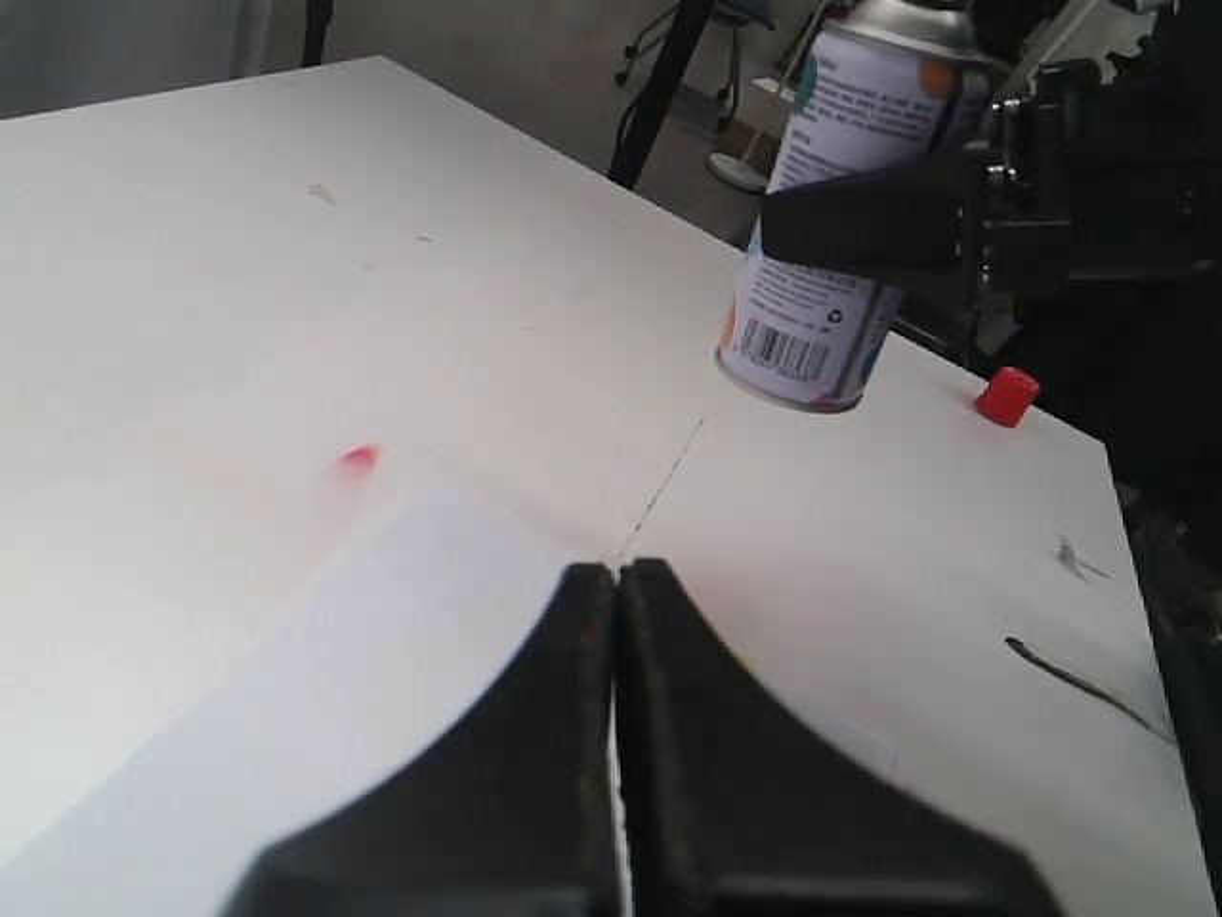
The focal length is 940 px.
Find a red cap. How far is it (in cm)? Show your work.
Position in the image: (1007, 392)
Edge pixels: (992, 420), (1025, 374)
Apparent size = √((1025 - 992)² + (420 - 374)²) = 57 px
Physical size ≈ 4.2 cm
Distance = focal length · physical size / apparent size = 940 · 4.2 / 57 = 69.3 cm
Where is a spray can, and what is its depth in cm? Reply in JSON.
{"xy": [791, 329], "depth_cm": 28.2}
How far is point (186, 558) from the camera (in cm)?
34.3
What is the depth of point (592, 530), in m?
0.44
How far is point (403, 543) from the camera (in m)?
0.39
